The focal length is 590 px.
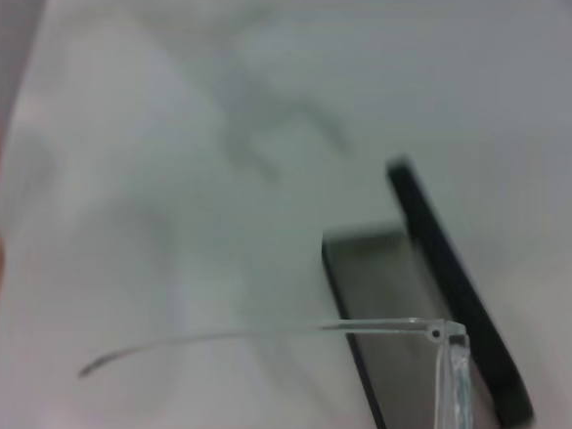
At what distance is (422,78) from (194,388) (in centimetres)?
38.1

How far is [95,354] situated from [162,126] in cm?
23.1

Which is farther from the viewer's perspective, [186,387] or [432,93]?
[432,93]

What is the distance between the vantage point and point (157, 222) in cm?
45.6

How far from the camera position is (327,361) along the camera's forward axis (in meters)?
0.379

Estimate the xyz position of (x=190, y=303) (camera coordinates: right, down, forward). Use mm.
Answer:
(-66, 61, 406)

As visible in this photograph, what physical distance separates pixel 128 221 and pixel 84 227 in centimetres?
3.2

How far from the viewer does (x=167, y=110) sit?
1.817 feet

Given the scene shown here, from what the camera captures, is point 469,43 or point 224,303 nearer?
point 224,303

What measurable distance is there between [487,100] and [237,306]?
324 mm

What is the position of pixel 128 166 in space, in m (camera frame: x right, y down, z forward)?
(-0.132, -0.040, 0.501)

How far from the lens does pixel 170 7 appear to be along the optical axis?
0.695 m

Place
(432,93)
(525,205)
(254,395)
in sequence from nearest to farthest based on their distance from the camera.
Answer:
(254,395)
(525,205)
(432,93)

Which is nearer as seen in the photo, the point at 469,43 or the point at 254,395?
the point at 254,395

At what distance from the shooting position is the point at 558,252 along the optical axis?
44.0cm

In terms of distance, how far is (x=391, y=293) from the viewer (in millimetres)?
397

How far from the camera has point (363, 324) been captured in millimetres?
383

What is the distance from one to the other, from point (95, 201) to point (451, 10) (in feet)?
1.516

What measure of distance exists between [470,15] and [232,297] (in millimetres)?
465

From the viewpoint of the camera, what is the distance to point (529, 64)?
607mm

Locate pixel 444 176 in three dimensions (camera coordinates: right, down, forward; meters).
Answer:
(0.131, -0.032, 0.490)

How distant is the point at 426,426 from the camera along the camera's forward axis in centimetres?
33.9

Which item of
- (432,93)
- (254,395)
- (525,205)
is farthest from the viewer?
(432,93)
